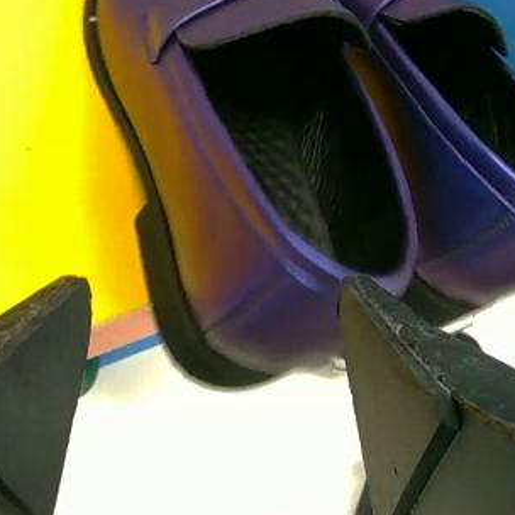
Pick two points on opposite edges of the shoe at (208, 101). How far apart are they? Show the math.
Real size ≈ 10.3 cm
Endpoints: (121, 124), (350, 64)
Apparent size = √((350 − 121)² + (124 − 64)²) = 237 px
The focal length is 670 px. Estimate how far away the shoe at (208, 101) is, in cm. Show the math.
Depth = focal length × real size ÷ apparent size = 670 × 10.3 ÷ 237 = 29.1 cm
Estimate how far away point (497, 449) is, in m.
0.07
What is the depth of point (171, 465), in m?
0.54
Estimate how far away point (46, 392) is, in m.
0.14
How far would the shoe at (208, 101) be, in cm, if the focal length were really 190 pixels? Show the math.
Depth = focal length × real size ÷ apparent size = 190 × 10.3 ÷ 237 = 8.3 cm
